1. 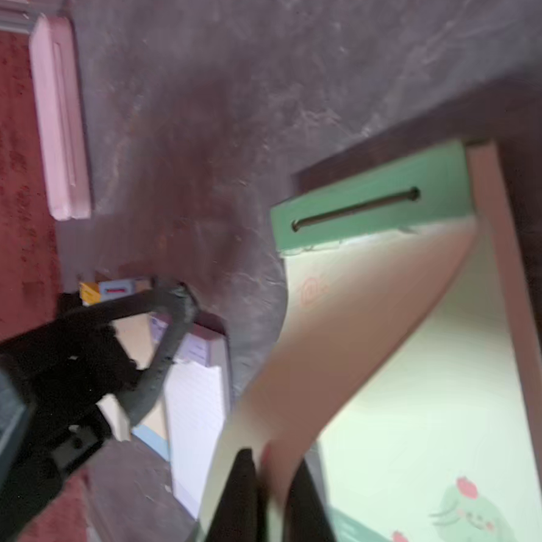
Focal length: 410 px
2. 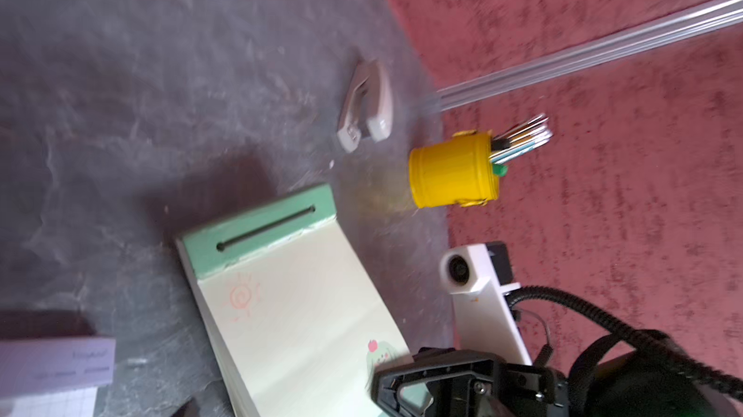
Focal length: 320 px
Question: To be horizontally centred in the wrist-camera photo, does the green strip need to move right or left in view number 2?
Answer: right

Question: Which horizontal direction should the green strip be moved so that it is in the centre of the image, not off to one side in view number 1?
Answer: left

